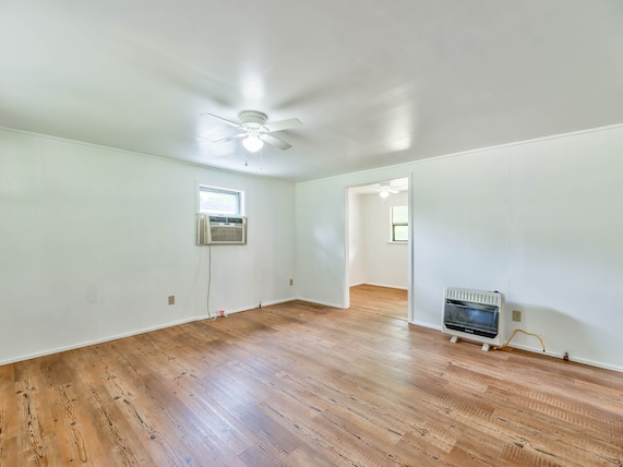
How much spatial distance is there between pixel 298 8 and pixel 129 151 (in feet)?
10.5

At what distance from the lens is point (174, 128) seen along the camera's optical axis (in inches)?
107

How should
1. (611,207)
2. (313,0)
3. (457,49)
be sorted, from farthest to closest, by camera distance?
(611,207) → (457,49) → (313,0)

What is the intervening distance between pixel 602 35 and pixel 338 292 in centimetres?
426

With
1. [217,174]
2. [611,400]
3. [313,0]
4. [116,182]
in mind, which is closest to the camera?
[313,0]

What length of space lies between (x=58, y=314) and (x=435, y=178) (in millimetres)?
4999

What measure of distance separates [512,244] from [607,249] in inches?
29.7

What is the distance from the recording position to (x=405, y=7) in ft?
4.32

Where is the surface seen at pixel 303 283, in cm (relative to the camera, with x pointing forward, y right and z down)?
(562, -17, 101)

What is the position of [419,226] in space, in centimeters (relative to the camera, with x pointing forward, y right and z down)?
(410, 157, -11)

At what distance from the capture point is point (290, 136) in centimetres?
297

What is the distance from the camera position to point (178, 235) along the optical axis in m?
4.01

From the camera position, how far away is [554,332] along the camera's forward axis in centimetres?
309

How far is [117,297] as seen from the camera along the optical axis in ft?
11.2

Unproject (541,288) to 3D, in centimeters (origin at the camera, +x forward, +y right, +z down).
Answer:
(318, 256, 61)

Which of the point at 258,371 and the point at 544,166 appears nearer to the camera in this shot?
the point at 258,371

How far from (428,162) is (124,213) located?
4.20 metres

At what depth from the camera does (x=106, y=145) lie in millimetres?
3299

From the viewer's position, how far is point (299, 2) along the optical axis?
4.18 ft

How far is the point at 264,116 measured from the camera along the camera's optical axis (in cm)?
240

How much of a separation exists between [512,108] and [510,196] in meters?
1.33

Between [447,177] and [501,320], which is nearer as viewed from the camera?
[501,320]

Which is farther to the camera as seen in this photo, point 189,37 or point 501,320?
point 501,320
